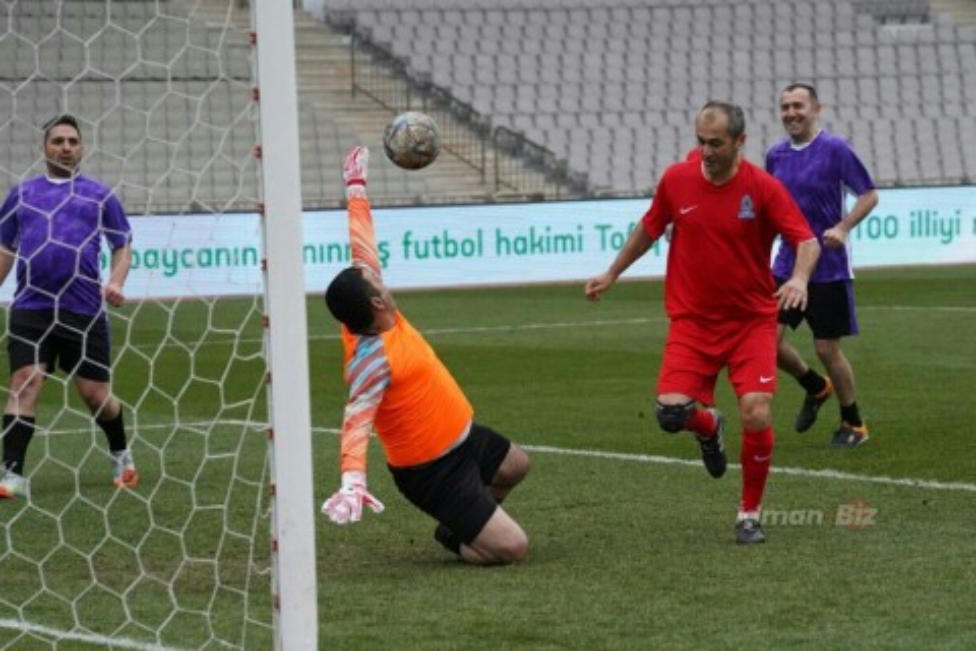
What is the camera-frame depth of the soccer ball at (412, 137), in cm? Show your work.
Edge pixels: (411, 110), (411, 170)
True size across the line of sight ≈ 25.2 cm
Apparent size = 170 − 110 = 60 px
Focal length ≈ 4160 px
Depth = focal length × true size / apparent size = 4160 × 25.2 / 60 = 1747.2 cm
